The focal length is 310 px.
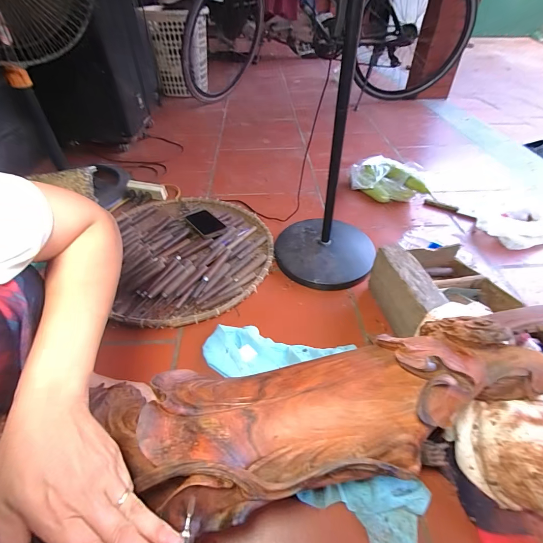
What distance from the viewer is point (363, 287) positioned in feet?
2.566

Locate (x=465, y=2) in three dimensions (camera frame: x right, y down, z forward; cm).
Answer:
(97.7, -135.3, 154.3)

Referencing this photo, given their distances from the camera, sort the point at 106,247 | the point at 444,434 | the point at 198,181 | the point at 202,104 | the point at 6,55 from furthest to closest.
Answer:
the point at 202,104 → the point at 198,181 → the point at 6,55 → the point at 444,434 → the point at 106,247

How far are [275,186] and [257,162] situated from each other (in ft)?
0.784

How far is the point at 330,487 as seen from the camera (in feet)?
1.487

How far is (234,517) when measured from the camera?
0.319m

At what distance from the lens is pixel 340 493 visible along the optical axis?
44.0 cm

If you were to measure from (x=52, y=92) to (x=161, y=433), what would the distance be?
1.229 meters

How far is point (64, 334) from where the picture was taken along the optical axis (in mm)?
289

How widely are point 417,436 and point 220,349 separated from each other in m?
0.396

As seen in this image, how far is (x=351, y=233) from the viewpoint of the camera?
0.895 meters

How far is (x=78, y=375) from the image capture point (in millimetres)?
273

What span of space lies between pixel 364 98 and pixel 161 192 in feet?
4.782

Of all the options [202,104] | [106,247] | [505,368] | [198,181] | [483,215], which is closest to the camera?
[106,247]

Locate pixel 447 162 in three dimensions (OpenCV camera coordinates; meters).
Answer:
(0.723, -0.447, 1.261)

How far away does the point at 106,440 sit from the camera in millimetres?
263

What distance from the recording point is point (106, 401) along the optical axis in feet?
1.226

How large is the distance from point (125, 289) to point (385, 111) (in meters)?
1.711

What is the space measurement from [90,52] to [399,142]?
1.285m

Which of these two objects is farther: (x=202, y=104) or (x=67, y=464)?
(x=202, y=104)

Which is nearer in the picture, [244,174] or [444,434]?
[444,434]

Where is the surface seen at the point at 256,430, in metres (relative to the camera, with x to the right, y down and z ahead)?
(-0.017, 0.177, 0.340)

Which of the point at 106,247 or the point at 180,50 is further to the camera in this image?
the point at 180,50
